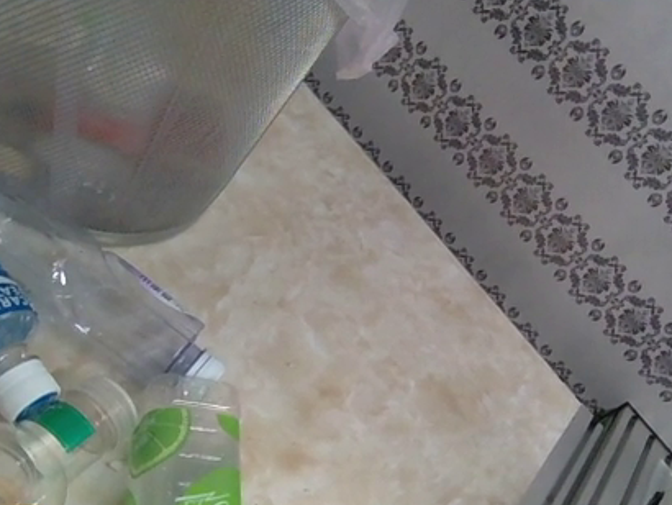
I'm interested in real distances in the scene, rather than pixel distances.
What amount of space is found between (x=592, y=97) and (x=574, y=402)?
315 millimetres

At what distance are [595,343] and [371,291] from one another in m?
0.30

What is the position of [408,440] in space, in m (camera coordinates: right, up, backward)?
(0.059, -0.151, -0.506)

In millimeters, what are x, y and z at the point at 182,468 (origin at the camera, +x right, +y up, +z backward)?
(-80, -113, -335)

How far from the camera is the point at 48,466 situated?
1.014 ft

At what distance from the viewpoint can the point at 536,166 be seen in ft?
2.31

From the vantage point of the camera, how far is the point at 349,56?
0.41 metres

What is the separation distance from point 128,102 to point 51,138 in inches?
2.31

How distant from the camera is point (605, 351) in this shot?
709mm

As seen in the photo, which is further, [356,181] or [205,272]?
[356,181]

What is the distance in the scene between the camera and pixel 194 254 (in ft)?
1.68

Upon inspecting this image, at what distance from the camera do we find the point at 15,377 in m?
0.34

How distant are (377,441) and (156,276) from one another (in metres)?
0.21

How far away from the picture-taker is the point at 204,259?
515 millimetres

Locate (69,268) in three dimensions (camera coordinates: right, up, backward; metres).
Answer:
(-0.172, -0.011, -0.429)

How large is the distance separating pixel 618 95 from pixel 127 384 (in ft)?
1.73

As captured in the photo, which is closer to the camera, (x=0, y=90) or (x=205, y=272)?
(x=0, y=90)

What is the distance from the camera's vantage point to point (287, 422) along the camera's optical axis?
1.501 feet

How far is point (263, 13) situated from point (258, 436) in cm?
26.5

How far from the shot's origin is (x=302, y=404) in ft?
1.56

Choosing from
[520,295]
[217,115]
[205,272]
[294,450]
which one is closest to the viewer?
[217,115]

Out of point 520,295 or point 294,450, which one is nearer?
point 294,450

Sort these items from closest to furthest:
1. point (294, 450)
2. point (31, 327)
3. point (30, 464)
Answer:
point (30, 464) < point (31, 327) < point (294, 450)
